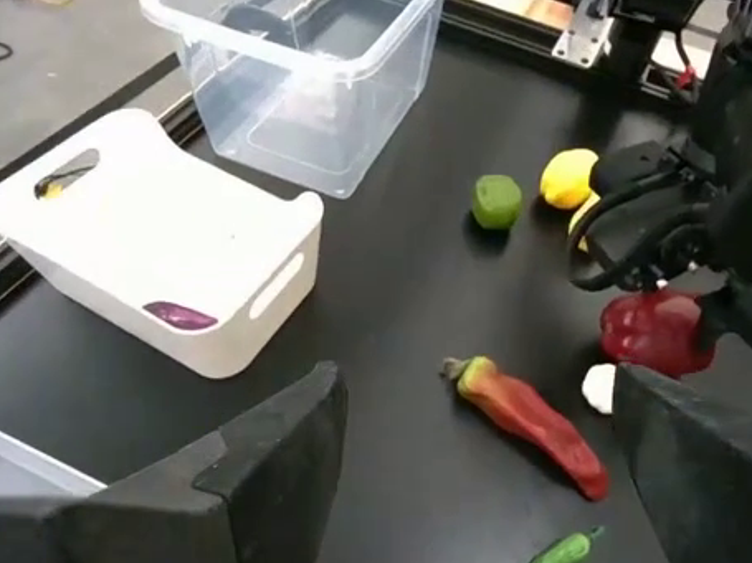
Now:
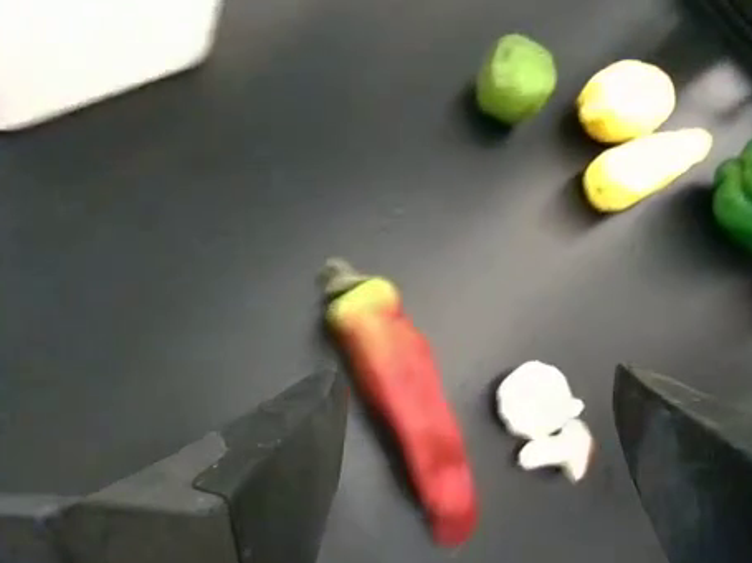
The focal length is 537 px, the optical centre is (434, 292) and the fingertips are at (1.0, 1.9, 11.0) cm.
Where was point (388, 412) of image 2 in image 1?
[521, 432]
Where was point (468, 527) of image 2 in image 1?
[604, 482]
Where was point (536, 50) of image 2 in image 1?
[500, 179]
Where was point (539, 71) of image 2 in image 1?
[508, 191]
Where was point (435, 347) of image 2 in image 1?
[531, 381]
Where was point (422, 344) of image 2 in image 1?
[522, 383]
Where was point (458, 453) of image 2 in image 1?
[575, 437]
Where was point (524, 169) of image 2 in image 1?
[528, 249]
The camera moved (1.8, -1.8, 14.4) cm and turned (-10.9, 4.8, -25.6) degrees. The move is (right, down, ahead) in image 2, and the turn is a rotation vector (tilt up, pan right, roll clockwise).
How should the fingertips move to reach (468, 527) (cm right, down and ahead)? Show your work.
Match in image 1: (604, 482)
Lens distortion: small
Without the rotation = (604, 482) rotated by (10.9, -4.8, 25.6) degrees = (480, 414)
Disparity in y = 414 - 527 = -113 px
Pixels from centre = 414 - 292 = 122 px
Depth = (focal length × move down - pixels from centre × move ahead) / disparity = (537 × (-1.8) - 122 × 14.4) / (-113) = (-966.6 - 1756.8) / (-113) = -2723.4 / (-113) = 24.1 cm
Right of the camera = (x - centre x) × depth / focal length = (468 - 434) × 24.1 / 537 = 1.5 cm
Down from the camera = (y - centre y) × depth / focal length = (527 - 292) × 24.1 / 537 = 10.5 cm
Offset = (right, down, depth) - fingertips = (1.5, 10.5, 24.1) - (1.0, 1.9, 11.0) = (0.5, 8.6, 13.1) cm
Would the fingertips close on that exact spot? no
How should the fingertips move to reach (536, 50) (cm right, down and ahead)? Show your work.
Match in image 1: (500, 179)
Lens distortion: small
Without the rotation = (500, 179) rotated by (10.9, -4.8, 25.6) degrees = (526, 104)
Disparity in y = 104 - 50 = 54 px
Pixels from centre = 104 - 292 = -188 px
Depth = (focal length × move down - pixels from centre × move ahead) / disparity = (537 × (-1.8) - (-188) × 14.4) / 54 = (-966.6 - (-2707.2)) / 54 = 1740.6 / 54 = 32.2 cm
Right of the camera ≈ 6.2 cm
Down from the camera ≈ -14.7 cm
Offset = (right, down, depth) - fingertips = (6.2, -14.7, 32.2) - (1.0, 1.9, 11.0) = (5.2, -16.6, 21.2) cm
Would the fingertips close on that exact spot? no
